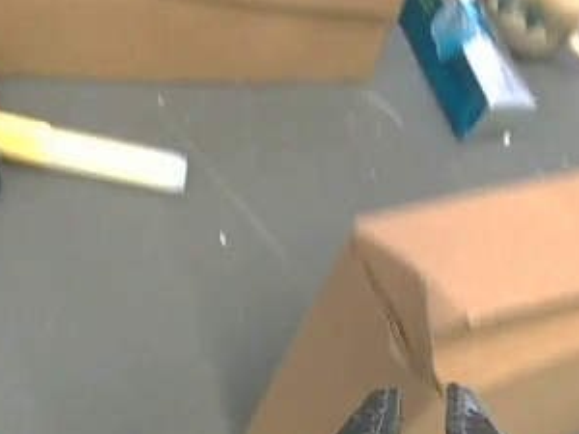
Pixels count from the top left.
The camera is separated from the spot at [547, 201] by 10.5 in.
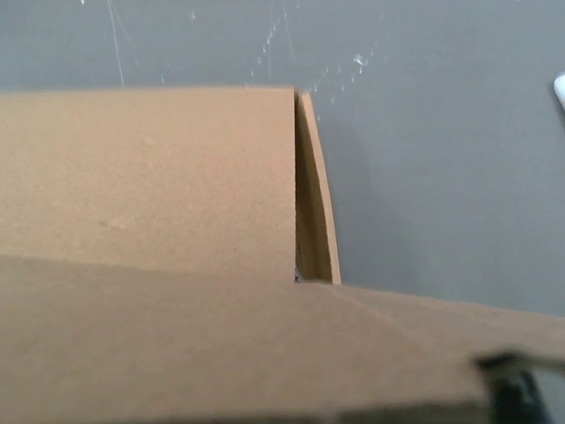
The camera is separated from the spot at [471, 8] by 12.6 in.
